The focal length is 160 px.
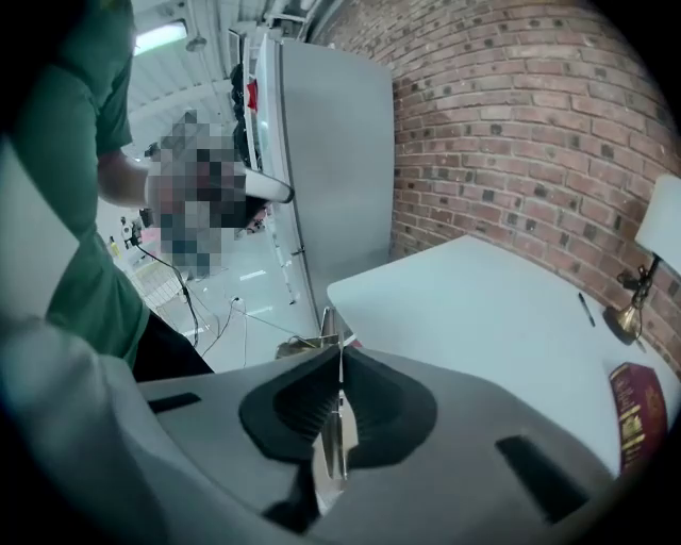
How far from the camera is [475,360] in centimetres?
16.2

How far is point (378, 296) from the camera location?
11.57 inches

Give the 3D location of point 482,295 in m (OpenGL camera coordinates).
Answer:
(0.285, -0.058, -0.263)

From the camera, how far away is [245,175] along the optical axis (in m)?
0.149

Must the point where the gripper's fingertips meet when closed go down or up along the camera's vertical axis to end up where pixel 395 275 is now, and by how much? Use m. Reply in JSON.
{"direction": "up", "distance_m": 0.034}

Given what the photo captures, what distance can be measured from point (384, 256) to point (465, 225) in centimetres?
45.2

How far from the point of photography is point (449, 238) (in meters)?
0.615

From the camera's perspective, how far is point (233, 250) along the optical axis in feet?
7.982

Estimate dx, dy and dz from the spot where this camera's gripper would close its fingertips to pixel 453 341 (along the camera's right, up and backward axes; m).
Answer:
(0.170, -0.056, -0.088)

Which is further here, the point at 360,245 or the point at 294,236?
the point at 360,245

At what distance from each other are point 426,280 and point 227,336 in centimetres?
137.5

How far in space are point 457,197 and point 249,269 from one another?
2141 millimetres

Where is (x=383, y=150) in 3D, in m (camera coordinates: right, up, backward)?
(0.183, 0.517, -0.611)

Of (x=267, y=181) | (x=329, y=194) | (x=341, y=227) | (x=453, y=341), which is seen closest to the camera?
(x=267, y=181)

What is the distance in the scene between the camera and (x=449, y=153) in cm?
48.0

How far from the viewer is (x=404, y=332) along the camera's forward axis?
22.1 centimetres

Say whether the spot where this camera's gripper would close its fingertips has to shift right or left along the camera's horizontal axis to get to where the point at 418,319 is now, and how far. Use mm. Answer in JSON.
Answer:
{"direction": "right", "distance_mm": 130}

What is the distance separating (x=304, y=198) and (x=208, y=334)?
1.337 meters

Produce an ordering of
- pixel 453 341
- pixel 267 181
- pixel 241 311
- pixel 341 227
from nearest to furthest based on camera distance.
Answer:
pixel 267 181
pixel 453 341
pixel 341 227
pixel 241 311

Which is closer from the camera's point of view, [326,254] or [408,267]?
[408,267]

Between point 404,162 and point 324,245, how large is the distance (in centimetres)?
57.3

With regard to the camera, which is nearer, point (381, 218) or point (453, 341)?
point (453, 341)

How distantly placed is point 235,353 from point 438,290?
1.242 metres

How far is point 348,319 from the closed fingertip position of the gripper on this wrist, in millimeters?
150

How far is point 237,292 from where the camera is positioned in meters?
1.497

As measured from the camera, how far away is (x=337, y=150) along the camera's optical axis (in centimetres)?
52.6

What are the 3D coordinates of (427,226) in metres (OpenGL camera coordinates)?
(0.404, 0.194, -0.702)
